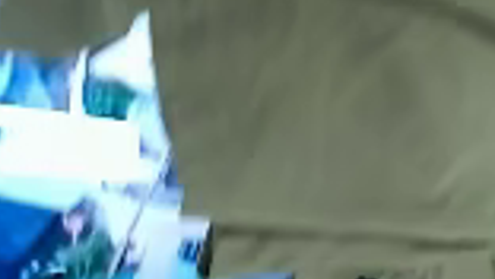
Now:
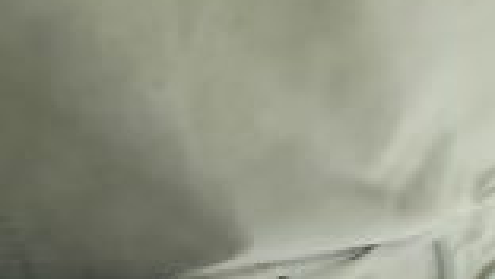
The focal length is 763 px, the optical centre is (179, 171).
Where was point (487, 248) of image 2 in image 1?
out of view
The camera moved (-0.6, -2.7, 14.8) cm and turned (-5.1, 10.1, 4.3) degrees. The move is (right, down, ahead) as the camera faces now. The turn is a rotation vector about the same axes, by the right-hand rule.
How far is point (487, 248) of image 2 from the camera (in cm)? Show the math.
Match in image 1: out of view, so can't triangulate
Estimated depth ≈ 36.2 cm
